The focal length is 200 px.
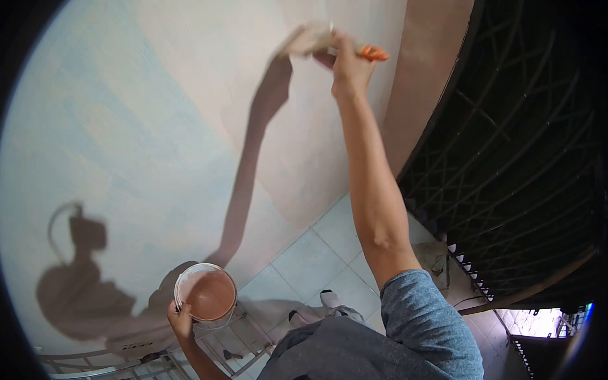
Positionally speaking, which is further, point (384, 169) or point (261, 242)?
point (261, 242)

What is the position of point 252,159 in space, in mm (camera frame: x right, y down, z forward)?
(-136, -81, 516)

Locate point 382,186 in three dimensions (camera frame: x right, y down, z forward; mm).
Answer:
(119, -5, 287)

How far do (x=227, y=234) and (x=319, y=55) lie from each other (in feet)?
2.01

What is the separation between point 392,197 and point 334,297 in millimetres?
1133

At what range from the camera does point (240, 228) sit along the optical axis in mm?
709

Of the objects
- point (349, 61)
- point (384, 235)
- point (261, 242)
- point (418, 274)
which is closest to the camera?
point (418, 274)

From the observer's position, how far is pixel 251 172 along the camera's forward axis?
55.1cm

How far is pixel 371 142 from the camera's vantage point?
28.1 cm

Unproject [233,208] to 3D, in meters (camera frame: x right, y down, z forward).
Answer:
(-0.219, 0.055, 0.592)

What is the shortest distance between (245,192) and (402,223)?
0.45 meters

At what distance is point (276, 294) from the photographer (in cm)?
124.7

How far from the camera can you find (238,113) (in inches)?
14.94

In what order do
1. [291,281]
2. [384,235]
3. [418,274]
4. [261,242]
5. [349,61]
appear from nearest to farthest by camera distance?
[418,274]
[349,61]
[384,235]
[261,242]
[291,281]

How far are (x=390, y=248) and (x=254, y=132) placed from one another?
38.2 centimetres

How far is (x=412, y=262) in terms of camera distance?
0.781 ft

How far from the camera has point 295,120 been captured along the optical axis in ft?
1.73

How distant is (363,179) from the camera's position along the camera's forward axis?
0.29m

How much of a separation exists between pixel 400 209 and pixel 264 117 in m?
0.35

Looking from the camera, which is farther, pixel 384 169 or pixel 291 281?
pixel 291 281

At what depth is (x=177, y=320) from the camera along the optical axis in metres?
0.35

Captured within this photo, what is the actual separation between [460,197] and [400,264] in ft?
3.11

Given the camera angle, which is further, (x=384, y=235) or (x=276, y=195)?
(x=276, y=195)
